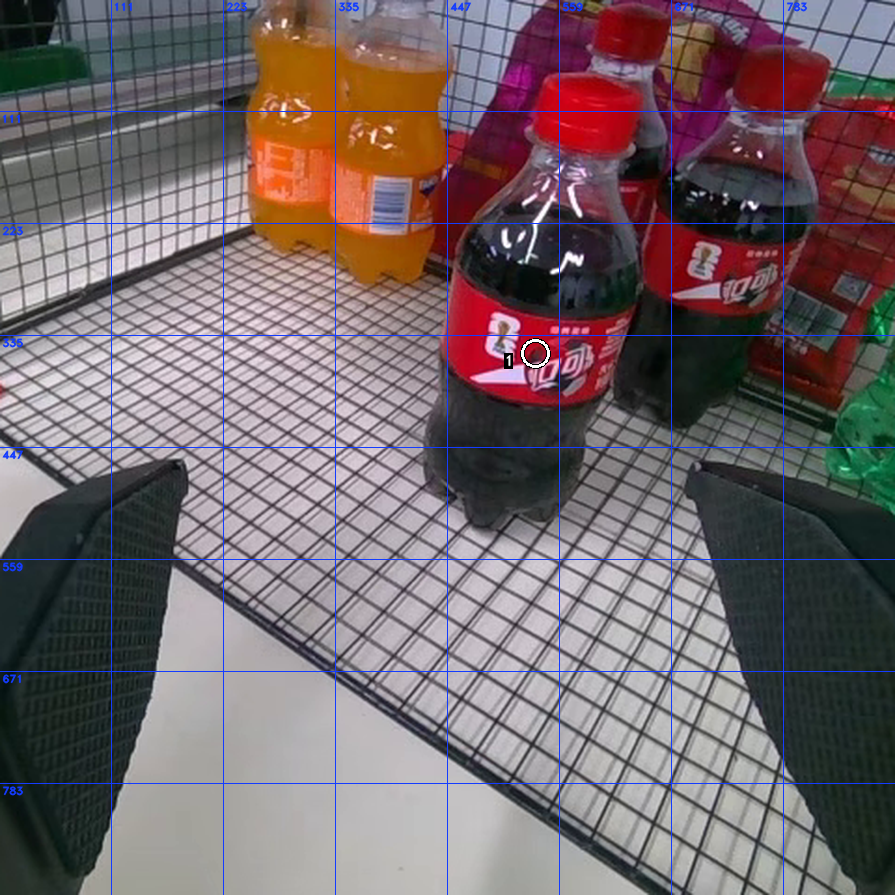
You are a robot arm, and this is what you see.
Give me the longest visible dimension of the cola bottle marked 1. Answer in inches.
6.1 in
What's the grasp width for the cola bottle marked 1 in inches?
2.3 in
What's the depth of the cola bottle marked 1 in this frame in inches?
9.2 in
